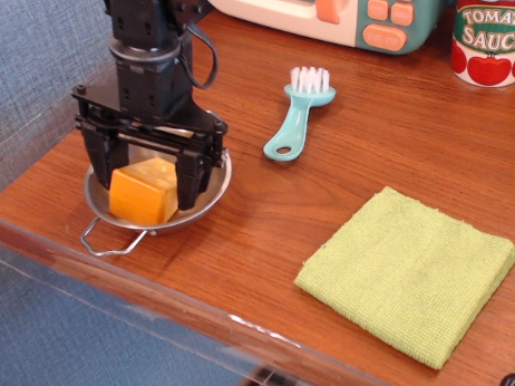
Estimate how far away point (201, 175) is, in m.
0.431
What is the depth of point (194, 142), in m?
0.422
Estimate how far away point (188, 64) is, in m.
0.430
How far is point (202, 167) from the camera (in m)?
0.429
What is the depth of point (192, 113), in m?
0.425
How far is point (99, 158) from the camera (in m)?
0.440
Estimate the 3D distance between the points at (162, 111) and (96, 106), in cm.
5.5
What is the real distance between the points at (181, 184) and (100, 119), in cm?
6.5
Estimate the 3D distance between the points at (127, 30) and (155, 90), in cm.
3.8
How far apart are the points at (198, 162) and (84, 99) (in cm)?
8.2
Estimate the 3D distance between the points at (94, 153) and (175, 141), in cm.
5.6
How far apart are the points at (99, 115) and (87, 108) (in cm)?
0.9
